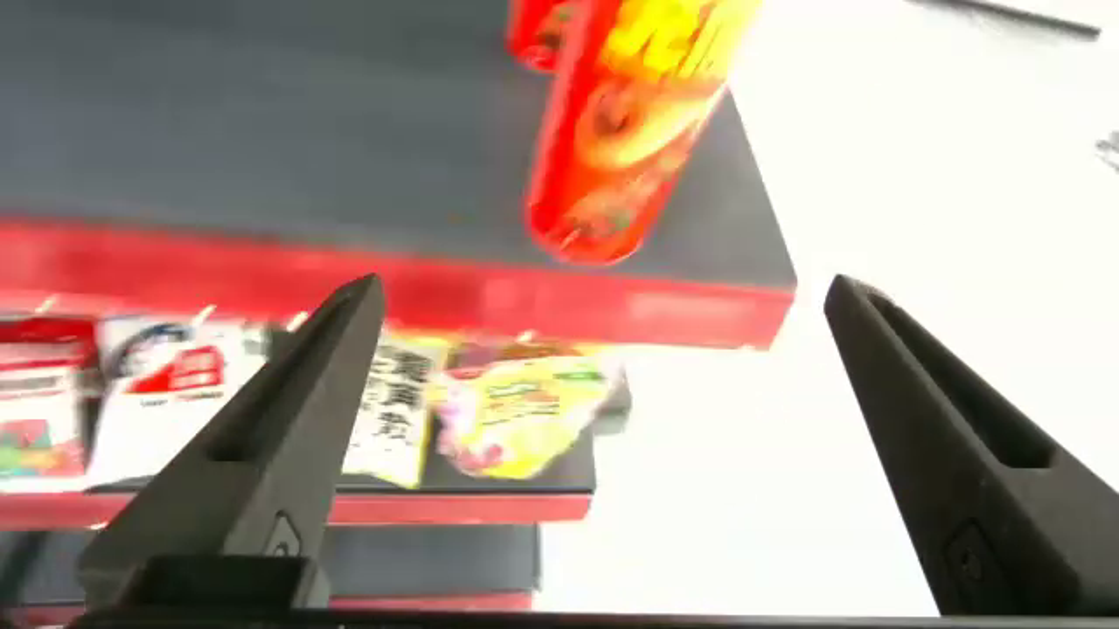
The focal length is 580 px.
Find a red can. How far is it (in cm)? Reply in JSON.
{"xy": [639, 88], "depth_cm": 21.0}
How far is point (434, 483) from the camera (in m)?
0.636
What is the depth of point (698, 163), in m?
0.353
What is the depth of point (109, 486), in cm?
56.0
